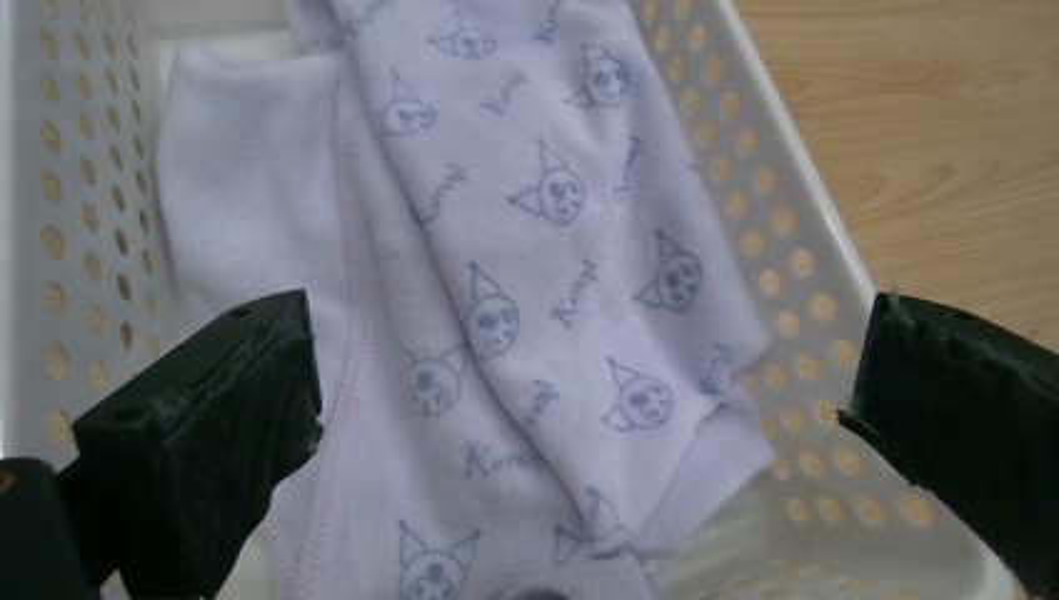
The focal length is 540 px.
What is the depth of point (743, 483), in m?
0.168
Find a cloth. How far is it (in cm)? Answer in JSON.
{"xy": [525, 263], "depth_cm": 17.8}
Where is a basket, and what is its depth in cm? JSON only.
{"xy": [797, 251], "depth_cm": 17.1}
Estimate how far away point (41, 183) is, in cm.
12.7
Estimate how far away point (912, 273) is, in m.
0.263
